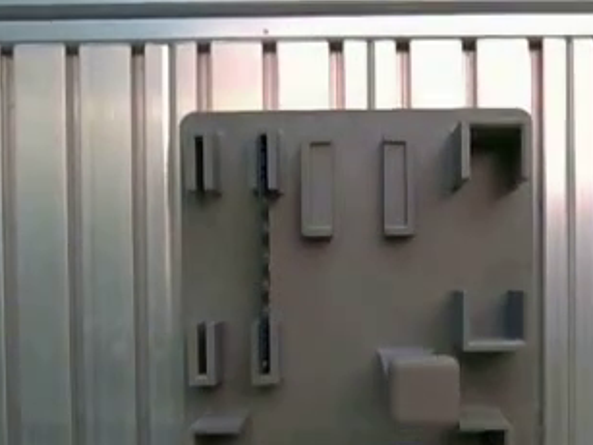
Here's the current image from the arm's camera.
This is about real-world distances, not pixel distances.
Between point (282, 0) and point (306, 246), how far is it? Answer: 14.7 cm.
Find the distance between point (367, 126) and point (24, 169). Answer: 20.7 cm.
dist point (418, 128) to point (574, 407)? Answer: 19.0 cm.
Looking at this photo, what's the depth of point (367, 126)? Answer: 45.4 cm.
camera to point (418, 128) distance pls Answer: 45.2 cm.
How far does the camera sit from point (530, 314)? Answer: 40.7 cm.
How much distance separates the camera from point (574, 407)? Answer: 43.8 cm.
